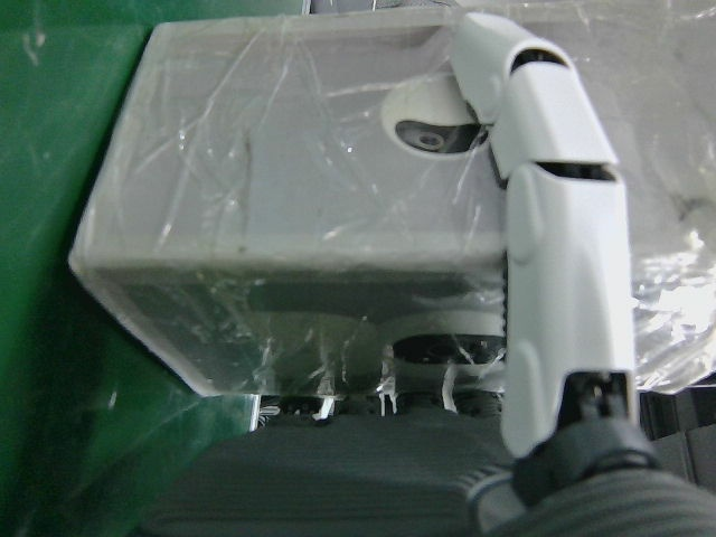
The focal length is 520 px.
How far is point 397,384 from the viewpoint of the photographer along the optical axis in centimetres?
14.4

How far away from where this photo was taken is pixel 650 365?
4.92 inches

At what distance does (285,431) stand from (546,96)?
0.239 feet

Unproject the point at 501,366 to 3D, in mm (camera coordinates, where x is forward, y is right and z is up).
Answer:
(126, 34, -23)

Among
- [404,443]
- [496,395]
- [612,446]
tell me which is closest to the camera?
[612,446]

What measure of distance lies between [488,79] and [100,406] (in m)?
0.104

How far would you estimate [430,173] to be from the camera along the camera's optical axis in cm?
9.4

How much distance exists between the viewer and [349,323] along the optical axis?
10.6cm

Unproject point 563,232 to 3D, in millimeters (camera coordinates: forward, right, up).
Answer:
(78, 30, 6)

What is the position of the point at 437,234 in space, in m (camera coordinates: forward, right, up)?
(0.087, 0.013, 0.006)

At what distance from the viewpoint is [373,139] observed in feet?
0.327

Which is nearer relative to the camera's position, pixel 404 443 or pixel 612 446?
pixel 612 446

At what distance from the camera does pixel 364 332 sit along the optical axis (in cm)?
11.0

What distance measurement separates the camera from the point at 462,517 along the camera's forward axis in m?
0.066

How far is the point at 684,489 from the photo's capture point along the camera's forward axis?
5.9 cm

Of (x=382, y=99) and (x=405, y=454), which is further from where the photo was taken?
(x=382, y=99)

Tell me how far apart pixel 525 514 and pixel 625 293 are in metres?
0.034

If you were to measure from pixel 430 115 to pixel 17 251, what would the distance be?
0.251 feet

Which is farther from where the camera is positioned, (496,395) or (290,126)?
(496,395)

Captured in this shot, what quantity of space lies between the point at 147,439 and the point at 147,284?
61mm

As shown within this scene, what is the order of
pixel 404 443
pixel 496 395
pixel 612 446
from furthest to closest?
pixel 496 395
pixel 404 443
pixel 612 446

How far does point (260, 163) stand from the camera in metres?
0.097

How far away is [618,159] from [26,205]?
10.3 cm
